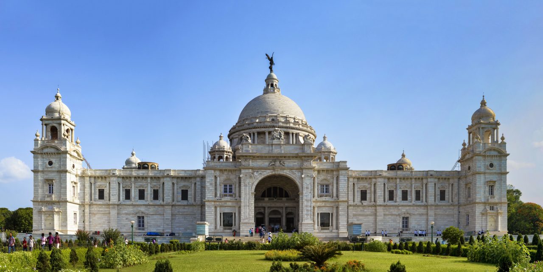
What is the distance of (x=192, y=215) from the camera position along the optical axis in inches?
2616

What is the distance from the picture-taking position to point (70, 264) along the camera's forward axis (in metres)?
30.4

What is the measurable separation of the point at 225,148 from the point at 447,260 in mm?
48858

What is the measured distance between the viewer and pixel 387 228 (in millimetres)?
66750

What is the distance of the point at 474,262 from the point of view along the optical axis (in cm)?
3262

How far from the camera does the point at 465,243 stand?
141ft

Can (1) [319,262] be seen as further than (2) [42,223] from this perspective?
No

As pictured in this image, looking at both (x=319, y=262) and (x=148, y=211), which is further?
(x=148, y=211)

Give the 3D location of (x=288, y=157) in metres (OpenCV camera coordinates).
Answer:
(2.13, 2.71, 60.12)

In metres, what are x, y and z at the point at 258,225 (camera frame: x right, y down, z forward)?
(-1.75, 12.44, 67.75)

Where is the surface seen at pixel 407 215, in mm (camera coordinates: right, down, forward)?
(18739, 10997, 66938)

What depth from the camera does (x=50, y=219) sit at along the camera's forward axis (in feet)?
195

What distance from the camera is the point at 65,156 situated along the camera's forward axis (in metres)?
60.8

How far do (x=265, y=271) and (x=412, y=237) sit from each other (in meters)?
33.1

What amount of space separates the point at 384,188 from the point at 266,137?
2053cm

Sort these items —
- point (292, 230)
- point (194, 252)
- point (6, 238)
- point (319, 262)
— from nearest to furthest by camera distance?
point (319, 262), point (194, 252), point (6, 238), point (292, 230)

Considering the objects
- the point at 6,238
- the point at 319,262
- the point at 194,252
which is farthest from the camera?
the point at 6,238

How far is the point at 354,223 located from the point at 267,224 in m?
14.3

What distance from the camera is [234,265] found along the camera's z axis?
29.5 metres

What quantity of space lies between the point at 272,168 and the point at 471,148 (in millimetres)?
26591

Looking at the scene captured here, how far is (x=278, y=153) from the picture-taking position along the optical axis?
60.0m

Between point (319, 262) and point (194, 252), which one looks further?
point (194, 252)

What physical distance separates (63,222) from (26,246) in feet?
68.0
